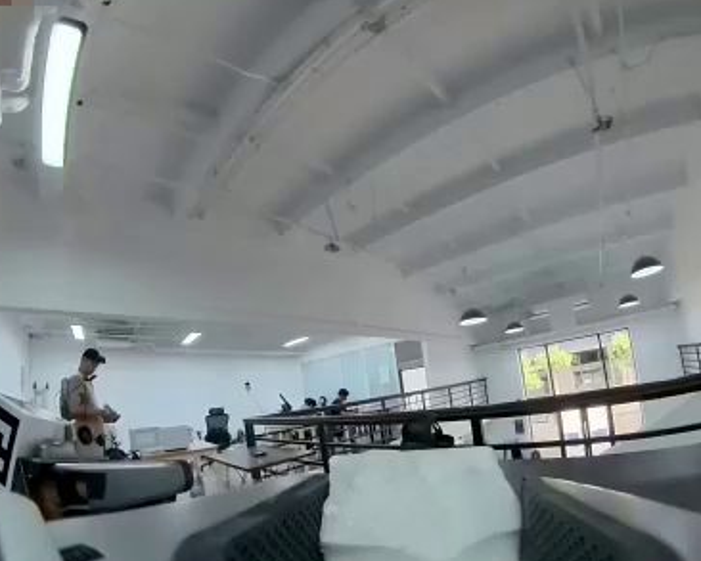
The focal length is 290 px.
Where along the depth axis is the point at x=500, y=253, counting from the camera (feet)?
18 feet

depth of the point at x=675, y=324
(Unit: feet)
13 feet

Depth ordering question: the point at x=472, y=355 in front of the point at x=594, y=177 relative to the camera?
no

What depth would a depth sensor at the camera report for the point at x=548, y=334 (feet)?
19 feet

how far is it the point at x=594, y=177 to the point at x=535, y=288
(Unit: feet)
12 feet

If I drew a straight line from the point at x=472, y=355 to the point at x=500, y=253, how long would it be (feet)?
9 feet

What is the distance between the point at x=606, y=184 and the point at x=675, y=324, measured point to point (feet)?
15 feet

